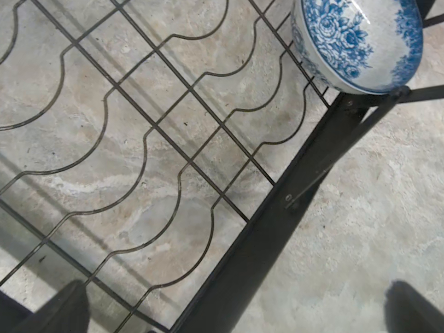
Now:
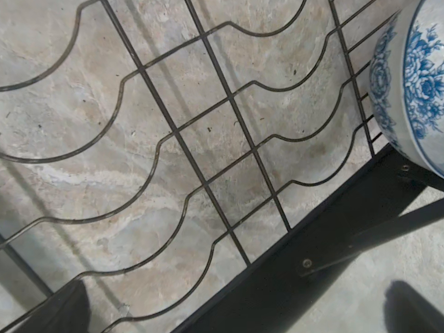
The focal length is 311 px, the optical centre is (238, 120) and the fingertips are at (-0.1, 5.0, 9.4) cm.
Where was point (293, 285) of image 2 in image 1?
[281, 217]
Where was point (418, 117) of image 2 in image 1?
[350, 62]
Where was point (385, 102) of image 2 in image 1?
[306, 53]
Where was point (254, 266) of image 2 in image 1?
[252, 221]
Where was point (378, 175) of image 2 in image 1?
[333, 117]
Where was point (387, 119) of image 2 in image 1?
[313, 65]
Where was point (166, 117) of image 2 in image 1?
[147, 119]
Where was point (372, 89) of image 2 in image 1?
[297, 48]
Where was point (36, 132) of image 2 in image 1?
[51, 159]
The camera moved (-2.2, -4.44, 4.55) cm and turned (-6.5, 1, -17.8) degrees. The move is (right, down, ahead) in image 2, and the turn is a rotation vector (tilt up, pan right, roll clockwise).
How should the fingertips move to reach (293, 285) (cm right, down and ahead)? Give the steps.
In image 1: (281, 217)
Lens distortion: small
Without the rotation = (281, 217) rotated by (6.5, -1, 17.8) degrees = (249, 187)
Parallax in y = 187 - 285 = -98 px
Pixels from centre = 187 - 120 = 67 px
Depth = (focal length * move down - pixels from centre * move ahead) / parallax = (311 * (-4.44) - 67 * 4.55) / (-98) = (-1380.84 - 304.85) / (-98) = -1685.69 / (-98) = 17.2 cm
Right of the camera ~ 3.1 cm
Down from the camera ~ 8.5 cm
From the fingertips = (right, down, depth) - fingertips = (3.1, 8.5, 17.2) - (-0.1, 5.0, 9.4) = (3.2, 3.5, 7.8) cm
If I closed now, would that point be between the fingertips? no
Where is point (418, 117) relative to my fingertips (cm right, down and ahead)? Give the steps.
In image 1: (350, 62)
Lens distortion: small
Without the rotation = (350, 62) rotated by (6.5, -1, 17.8) degrees = (364, 63)
Parallax in x = 364 - 418 = -54 px
Pixels from centre = 364 - 238 = 126 px
Depth = (focal length * move right - pixels from centre * move ahead) / parallax = (311 * (-2.2) - 126 * 4.55) / (-54) = (-684.2 - 573.3) / (-54) = -1257.5 / (-54) = 23.3 cm
Right of the camera = (x - centre x) * depth / focal length = (418 - 238) * 23.3 / 311 = 13.5 cm
Down from the camera = (y - centre y) * depth / focal length = (117 - 120) * 23.3 / 311 = -0.2 cm
From the fingertips = (right, down, depth) - fingertips = (13.5, -0.2, 23.3) - (-0.1, 5.0, 9.4) = (13.6, -5.2, 13.9) cm
If I closed now, would that point be between the fingertips? no
